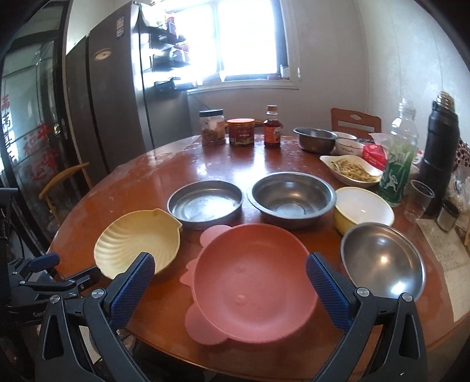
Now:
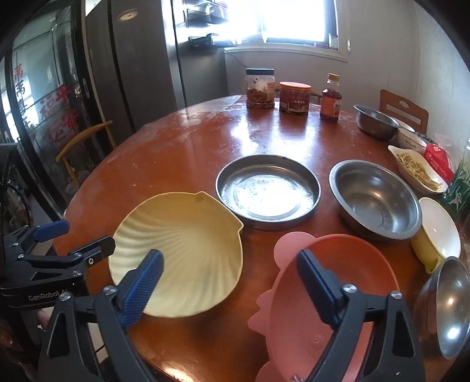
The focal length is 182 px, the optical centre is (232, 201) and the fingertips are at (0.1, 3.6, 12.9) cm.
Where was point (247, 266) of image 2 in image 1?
[186, 253]
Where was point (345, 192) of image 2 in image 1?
[267, 198]
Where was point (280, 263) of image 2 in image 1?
[204, 244]
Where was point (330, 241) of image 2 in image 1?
[240, 228]
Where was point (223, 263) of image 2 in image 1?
[168, 251]
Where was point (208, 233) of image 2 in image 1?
[160, 235]
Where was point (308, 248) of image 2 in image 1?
[224, 233]
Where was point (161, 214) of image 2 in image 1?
[129, 227]
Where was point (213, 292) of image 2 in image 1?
[157, 268]
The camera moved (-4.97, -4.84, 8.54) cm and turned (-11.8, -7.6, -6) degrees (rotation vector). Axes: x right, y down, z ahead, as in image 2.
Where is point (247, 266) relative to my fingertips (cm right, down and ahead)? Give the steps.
Same point in image 1: (186, 253)
Lens distortion: small
Without the rotation = (186, 253) rotated by (11.8, 7.6, 6) degrees = (209, 210)
Parallax in y = 210 − 266 = -56 px
Pixels from centre = 210 − 201 = 9 px
Depth = (focal length × move down − pixels from centre × move ahead) ÷ parallax = (182 × (-4.84) − 9 × 8.54) ÷ (-56) = (-880.88 − 76.86) ÷ (-56) = -957.74 ÷ (-56) = 17.1 cm
Right of the camera ≈ 1.6 cm
Down from the camera ≈ 6.5 cm
Offset = (right, down, depth) − fingertips = (1.6, 6.5, 17.1) − (0.1, 3.6, 12.9) = (1.5, 2.9, 4.2) cm
Would the fingertips close on that exact spot? no
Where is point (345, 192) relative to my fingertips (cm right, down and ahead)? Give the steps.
Same point in image 1: (267, 198)
Lens distortion: too large to triangulate
Depth ≈ 22.1 cm
Right of the camera ≈ 16.0 cm
Down from the camera ≈ -1.3 cm
Offset = (right, down, depth) − fingertips = (16.0, -1.3, 22.1) − (0.1, 3.6, 12.9) = (15.9, -4.9, 9.2) cm
Would the fingertips close on that exact spot? no
